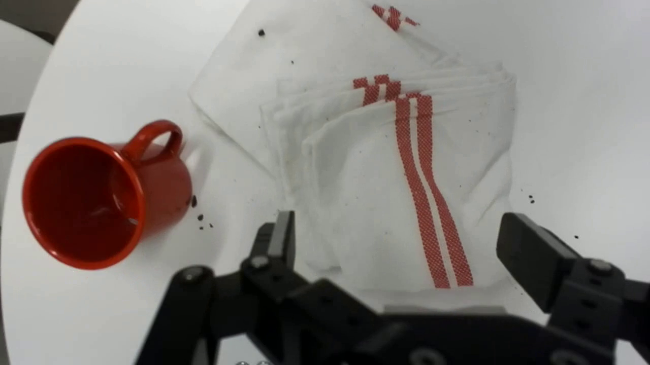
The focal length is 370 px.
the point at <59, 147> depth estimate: 23.5 cm
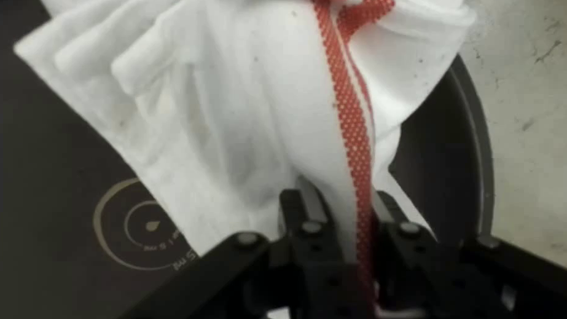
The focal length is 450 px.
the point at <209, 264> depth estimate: 10.9 cm
